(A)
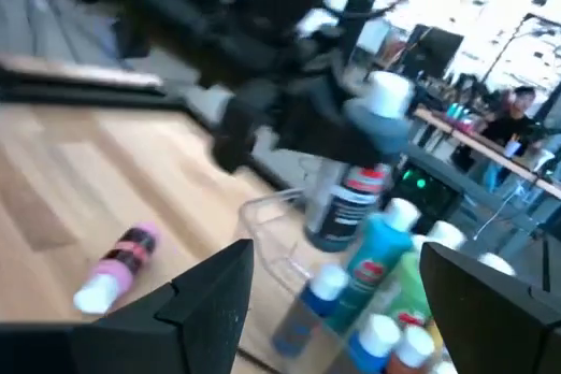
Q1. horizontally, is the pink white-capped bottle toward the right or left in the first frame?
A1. left

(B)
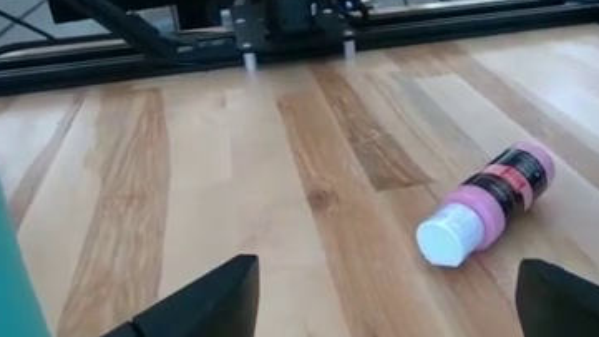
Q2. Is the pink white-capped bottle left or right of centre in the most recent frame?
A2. right

